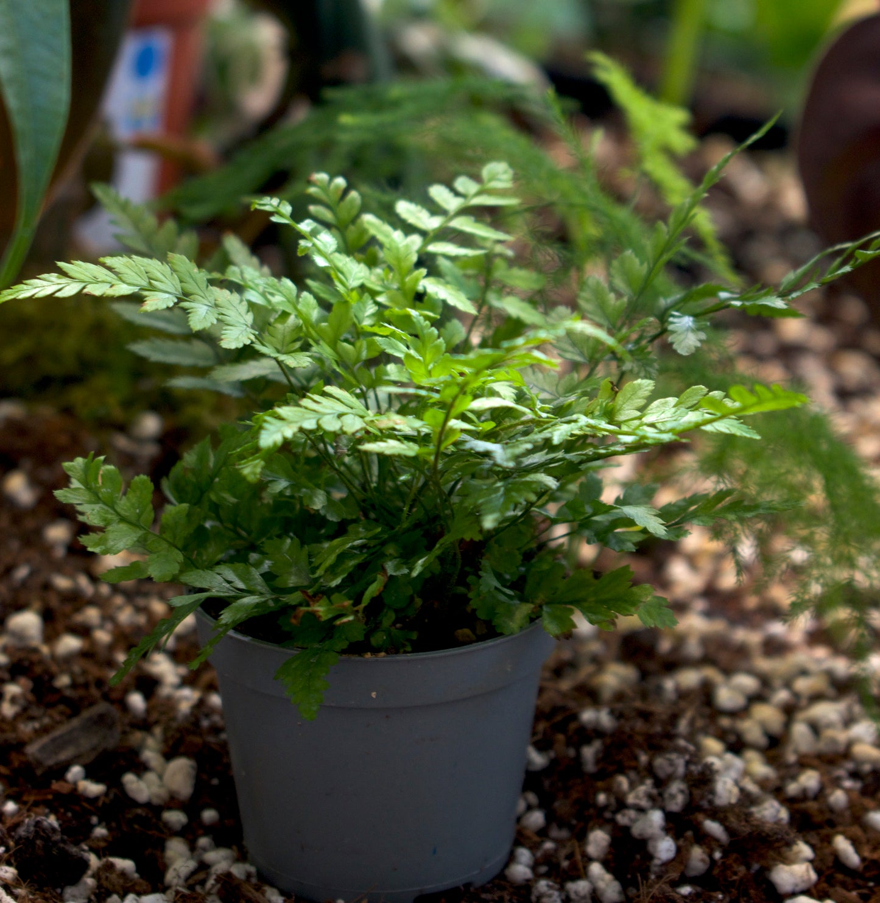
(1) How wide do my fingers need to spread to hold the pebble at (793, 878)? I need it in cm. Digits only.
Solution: 0.9
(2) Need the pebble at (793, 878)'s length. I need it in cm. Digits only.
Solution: 1.6
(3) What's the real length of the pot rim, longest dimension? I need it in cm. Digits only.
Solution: 10.6
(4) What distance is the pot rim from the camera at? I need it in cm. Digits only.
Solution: 42.2
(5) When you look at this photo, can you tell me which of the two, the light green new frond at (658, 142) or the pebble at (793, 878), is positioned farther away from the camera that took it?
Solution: light green new frond
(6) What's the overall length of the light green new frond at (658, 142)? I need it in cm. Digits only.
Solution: 10.3
